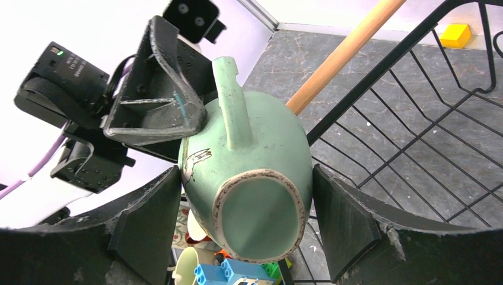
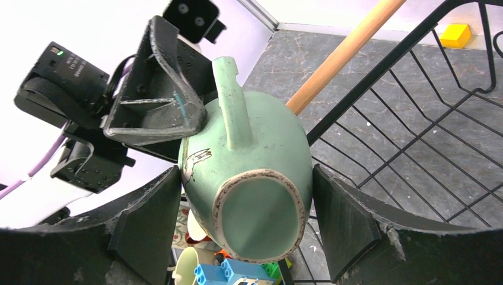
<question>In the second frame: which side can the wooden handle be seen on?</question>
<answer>right</answer>
